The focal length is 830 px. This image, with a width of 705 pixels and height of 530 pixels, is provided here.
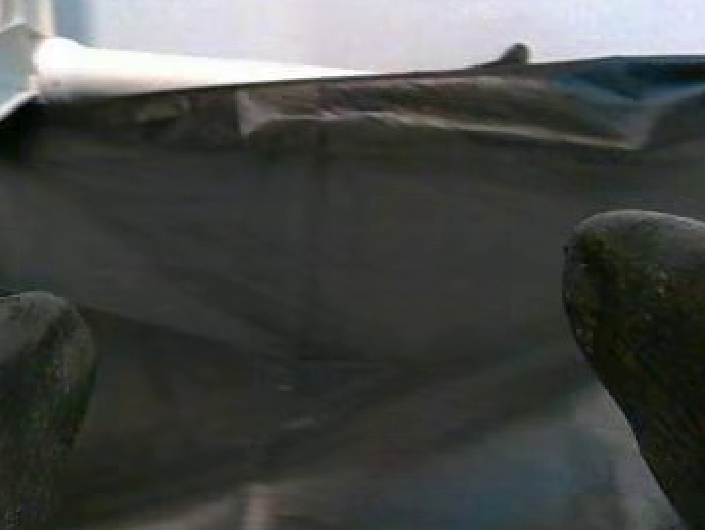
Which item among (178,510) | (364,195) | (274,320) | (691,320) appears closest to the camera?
(691,320)

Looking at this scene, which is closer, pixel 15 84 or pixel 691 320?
pixel 691 320

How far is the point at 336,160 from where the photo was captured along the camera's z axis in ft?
1.551

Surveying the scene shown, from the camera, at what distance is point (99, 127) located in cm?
49.2

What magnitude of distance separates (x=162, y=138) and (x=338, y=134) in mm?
105

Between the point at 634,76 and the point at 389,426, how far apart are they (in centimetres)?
30.6

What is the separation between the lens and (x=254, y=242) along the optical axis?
37.0 cm

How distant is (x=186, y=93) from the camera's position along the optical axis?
0.510m

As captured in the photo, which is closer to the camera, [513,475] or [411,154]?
[513,475]

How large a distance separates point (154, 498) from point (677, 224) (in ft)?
0.541

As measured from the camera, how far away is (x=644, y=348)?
0.090 metres

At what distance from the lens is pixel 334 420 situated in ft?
0.843

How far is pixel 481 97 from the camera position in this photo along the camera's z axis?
0.475 meters

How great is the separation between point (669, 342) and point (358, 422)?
178mm

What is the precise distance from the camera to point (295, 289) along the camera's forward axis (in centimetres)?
33.4

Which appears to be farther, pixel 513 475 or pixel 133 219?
pixel 133 219

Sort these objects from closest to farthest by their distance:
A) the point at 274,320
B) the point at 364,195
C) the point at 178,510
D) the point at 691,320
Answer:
the point at 691,320 < the point at 178,510 < the point at 274,320 < the point at 364,195

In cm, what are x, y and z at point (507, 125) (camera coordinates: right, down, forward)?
(8.5, -7.7, 46.9)

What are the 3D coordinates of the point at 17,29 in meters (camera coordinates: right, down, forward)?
(-0.212, -0.148, 0.498)

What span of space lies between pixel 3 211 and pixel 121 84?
0.610 feet

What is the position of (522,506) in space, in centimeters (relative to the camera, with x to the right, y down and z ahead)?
(4.3, 6.2, 22.8)

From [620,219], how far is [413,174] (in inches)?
14.04

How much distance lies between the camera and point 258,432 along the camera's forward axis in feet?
0.811
